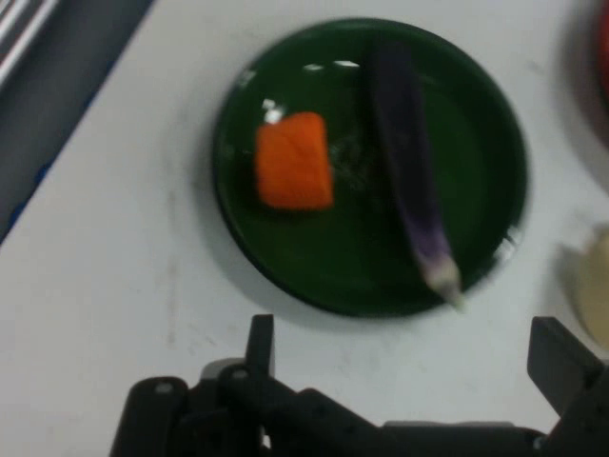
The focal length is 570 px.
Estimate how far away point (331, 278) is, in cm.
38.3
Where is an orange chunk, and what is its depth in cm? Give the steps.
Location: (292, 162)
Edge pixels: (288, 117), (297, 209)
Apparent size = √((297 − 288)² + (209 − 117)²) = 92 px
Actual size ≈ 6.1 cm
Distance from the camera = focal length × actual size ÷ apparent size = 570 × 6.1 ÷ 92 = 37.8 cm
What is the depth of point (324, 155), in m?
0.372
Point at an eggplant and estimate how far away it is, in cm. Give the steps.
Location: (396, 92)
Edge pixels: (385, 43), (436, 292)
Apparent size = √((436 − 385)² + (292 − 43)²) = 254 px
Actual size ≈ 17.5 cm
Distance from the camera = focal length × actual size ÷ apparent size = 570 × 17.5 ÷ 254 = 39.3 cm
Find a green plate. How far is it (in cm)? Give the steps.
Location: (343, 259)
Edge pixels: (213, 167), (525, 167)
Apparent size = 525 − 213 = 312 px
Actual size ≈ 20.9 cm
Distance from the camera = focal length × actual size ÷ apparent size = 570 × 20.9 ÷ 312 = 38.2 cm
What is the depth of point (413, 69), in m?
0.399
